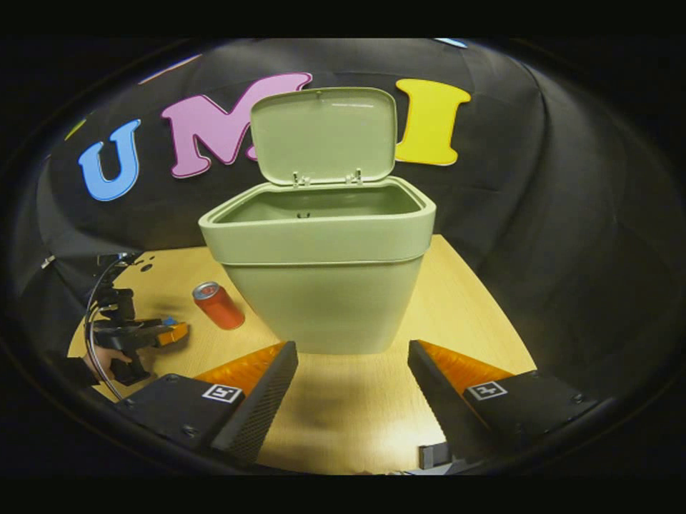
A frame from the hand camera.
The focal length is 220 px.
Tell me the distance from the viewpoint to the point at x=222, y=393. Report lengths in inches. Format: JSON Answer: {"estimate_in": 2.4}
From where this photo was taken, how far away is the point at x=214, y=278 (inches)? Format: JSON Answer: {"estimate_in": 20.0}
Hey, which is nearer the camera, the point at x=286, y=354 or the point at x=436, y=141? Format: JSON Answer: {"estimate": "point at x=286, y=354"}
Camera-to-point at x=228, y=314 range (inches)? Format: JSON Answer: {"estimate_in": 13.2}
